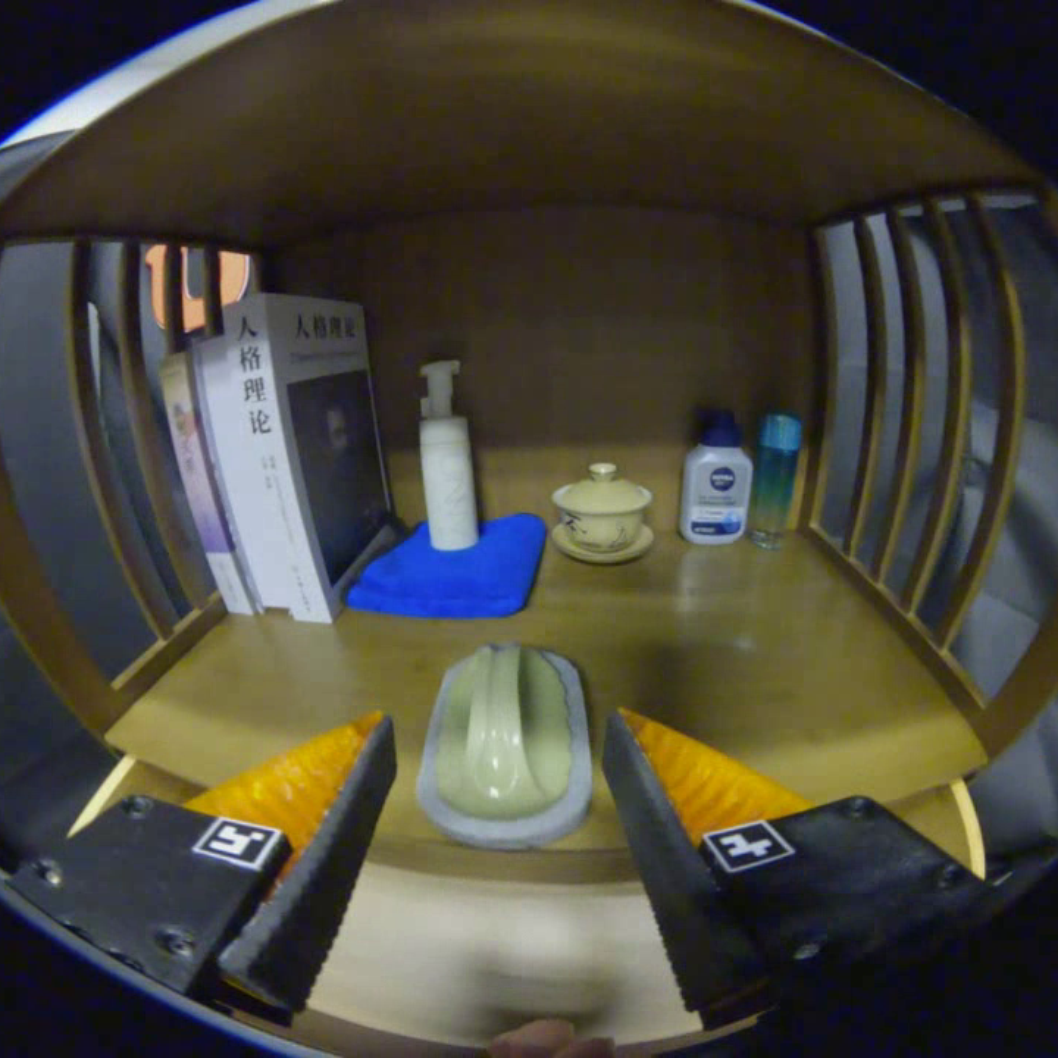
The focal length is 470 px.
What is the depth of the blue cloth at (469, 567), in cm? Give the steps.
Real size ≈ 14.0 cm
Endpoints: (361, 574), (539, 563)
Apparent size = √((539 − 361)² + (574 − 563)²) = 178 px
Distance = focal length × real size / apparent size = 470 × 14.0 / 178 = 37.0 cm
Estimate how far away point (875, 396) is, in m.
0.257
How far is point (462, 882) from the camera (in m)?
0.136
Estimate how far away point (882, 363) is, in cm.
23.8
